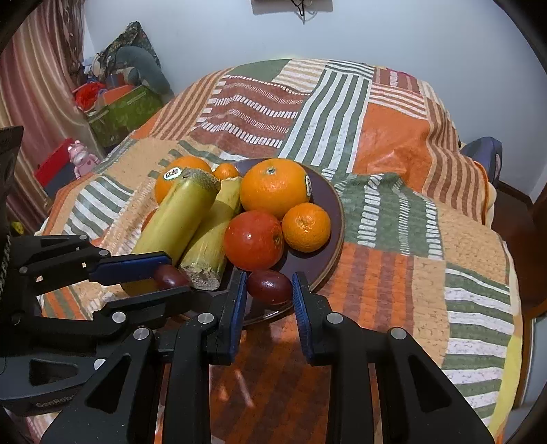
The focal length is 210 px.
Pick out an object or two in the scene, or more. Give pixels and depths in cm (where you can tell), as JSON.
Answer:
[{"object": "dark plate", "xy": [334, 219]}, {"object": "patchwork cloth", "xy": [394, 223], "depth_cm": 18.0}]

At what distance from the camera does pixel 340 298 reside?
0.139m

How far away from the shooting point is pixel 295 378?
10.7 centimetres

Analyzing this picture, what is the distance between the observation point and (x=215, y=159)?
0.951ft

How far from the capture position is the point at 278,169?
175 millimetres

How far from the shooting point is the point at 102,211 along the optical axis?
25.9 cm

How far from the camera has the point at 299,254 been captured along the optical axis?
16.6cm

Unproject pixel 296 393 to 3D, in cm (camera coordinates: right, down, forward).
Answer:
(1.6, 10.8, 10.1)

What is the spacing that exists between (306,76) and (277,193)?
0.352 m

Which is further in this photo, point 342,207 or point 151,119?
point 151,119

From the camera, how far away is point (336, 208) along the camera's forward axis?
0.175 m

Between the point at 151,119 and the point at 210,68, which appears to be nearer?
the point at 151,119

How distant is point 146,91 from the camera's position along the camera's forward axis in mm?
1079

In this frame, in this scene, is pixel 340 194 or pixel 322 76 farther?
pixel 322 76

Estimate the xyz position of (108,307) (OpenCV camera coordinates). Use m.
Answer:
(-0.078, 0.040, 0.072)

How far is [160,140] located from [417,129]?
1.459 feet

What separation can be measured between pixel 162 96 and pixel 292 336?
5.525 ft

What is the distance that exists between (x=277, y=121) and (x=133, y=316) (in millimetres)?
328
